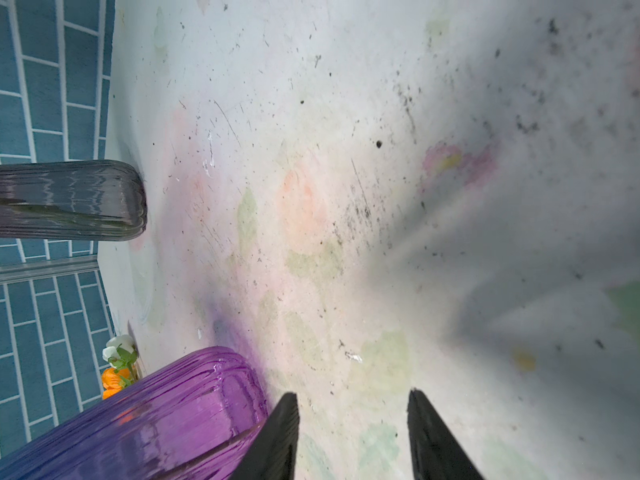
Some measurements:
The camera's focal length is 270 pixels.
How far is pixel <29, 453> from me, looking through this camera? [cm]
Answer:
17.4 cm
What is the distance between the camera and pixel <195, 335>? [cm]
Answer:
32.4 cm
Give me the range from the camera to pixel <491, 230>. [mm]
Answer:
92 mm
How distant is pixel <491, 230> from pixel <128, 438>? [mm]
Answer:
252 mm
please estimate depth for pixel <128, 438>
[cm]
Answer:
19.3 cm
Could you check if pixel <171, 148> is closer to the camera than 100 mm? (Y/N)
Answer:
N
